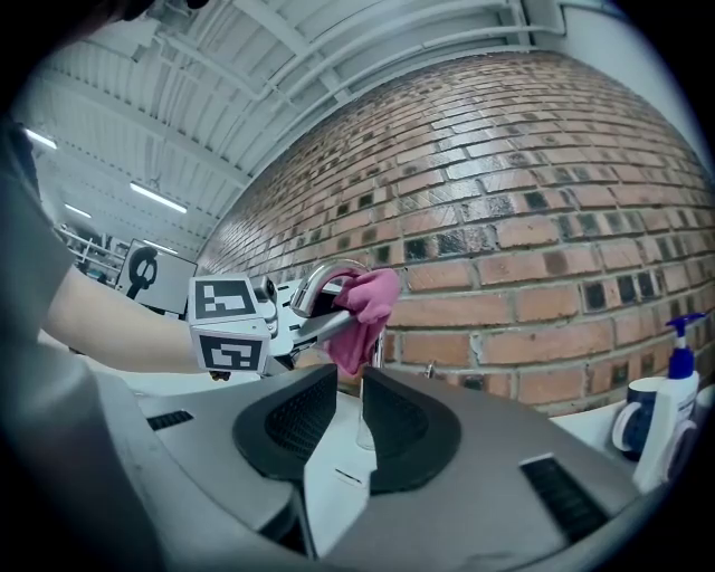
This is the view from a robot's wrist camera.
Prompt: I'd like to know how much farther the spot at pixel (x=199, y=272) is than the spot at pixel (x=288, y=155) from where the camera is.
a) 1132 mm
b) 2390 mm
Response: a)

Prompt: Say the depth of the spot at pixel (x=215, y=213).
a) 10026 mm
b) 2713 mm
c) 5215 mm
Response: b)

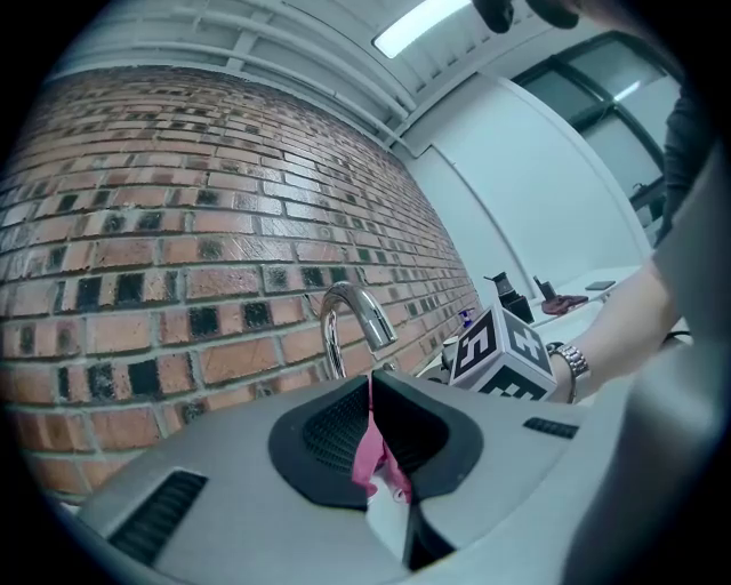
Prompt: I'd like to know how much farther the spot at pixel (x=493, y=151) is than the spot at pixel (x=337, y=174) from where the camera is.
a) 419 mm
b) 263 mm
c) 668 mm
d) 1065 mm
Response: a)

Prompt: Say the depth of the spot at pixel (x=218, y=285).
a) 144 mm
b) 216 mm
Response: b)

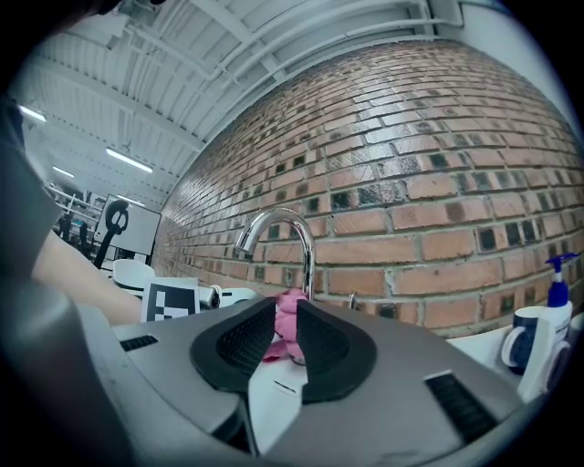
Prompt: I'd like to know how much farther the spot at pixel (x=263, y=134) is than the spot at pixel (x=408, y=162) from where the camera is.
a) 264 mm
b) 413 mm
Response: b)

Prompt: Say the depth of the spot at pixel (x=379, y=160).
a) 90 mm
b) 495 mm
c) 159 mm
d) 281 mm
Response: d)

